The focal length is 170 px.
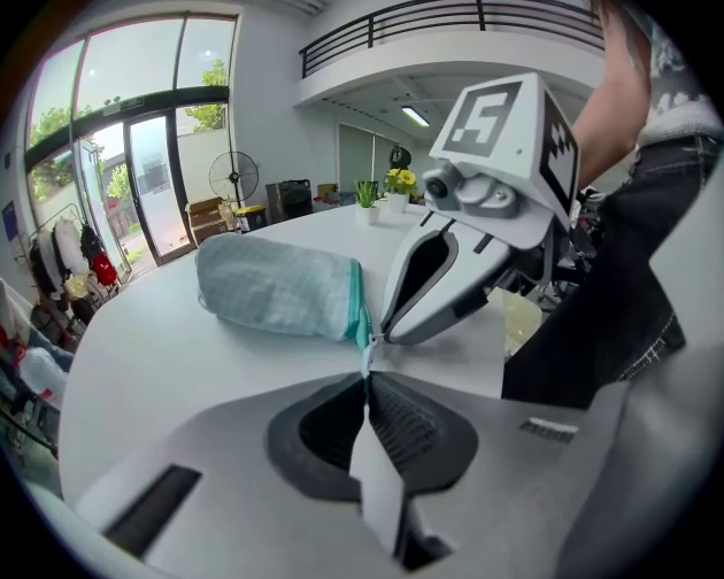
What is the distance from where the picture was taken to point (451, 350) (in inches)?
5.74

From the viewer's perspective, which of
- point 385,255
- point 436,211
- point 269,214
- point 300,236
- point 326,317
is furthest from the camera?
point 269,214

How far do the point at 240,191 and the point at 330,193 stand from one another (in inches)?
71.59

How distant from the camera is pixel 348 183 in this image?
12.947 ft

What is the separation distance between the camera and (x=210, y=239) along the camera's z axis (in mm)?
148

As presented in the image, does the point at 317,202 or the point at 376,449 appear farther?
the point at 317,202

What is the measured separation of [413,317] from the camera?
11.5 centimetres

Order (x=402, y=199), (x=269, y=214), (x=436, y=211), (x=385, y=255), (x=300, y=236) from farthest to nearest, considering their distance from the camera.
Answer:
(x=269, y=214), (x=402, y=199), (x=300, y=236), (x=385, y=255), (x=436, y=211)

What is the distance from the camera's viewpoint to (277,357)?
13.7cm

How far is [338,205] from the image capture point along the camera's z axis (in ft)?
10.61

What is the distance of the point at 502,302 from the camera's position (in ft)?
0.65

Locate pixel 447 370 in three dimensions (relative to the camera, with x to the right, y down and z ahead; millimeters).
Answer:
(73, 69, 130)

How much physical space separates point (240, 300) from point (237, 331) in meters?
0.04

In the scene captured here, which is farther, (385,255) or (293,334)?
(385,255)

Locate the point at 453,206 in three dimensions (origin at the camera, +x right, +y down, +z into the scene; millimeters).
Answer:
(64, -59, 106)

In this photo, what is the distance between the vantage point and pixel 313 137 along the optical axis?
2658mm

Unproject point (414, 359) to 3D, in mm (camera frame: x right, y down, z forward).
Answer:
(45, 60, 140)

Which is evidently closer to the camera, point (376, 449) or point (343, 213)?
point (376, 449)

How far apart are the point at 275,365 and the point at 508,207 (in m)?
0.20

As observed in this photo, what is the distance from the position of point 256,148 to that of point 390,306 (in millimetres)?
3438

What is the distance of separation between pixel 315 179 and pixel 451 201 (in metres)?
3.90

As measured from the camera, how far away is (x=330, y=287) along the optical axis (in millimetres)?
186

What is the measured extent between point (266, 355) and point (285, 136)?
3703 millimetres
